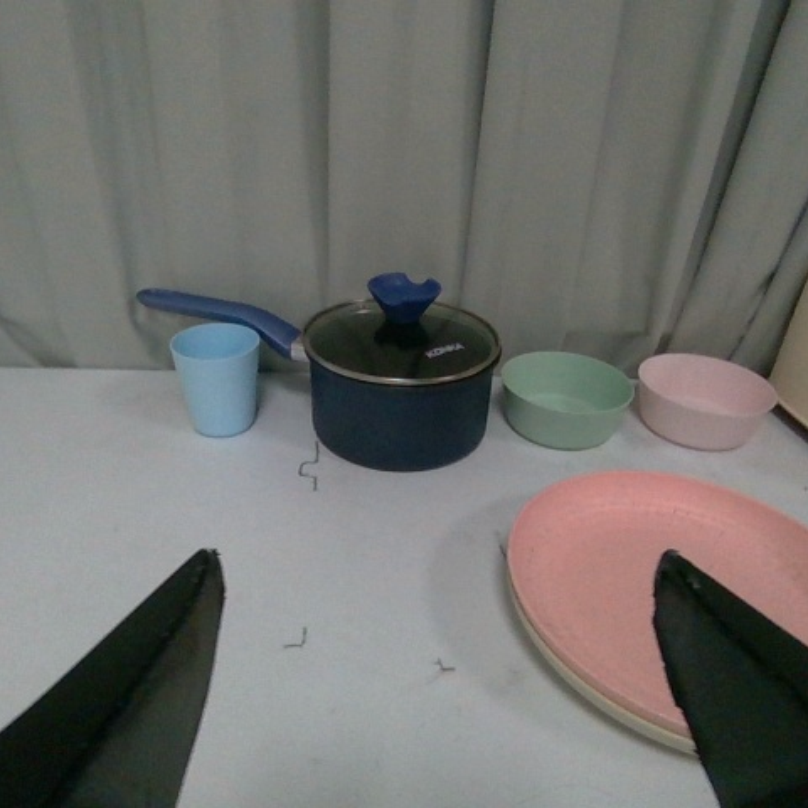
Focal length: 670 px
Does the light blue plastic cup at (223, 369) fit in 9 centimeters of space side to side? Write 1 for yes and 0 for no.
1

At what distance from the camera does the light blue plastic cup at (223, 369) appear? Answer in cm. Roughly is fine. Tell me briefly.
About 55 centimeters from the camera.

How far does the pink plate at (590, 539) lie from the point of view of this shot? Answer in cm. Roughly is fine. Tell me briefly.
47 centimeters or so.

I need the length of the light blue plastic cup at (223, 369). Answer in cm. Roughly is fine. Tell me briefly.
10 centimeters, roughly.

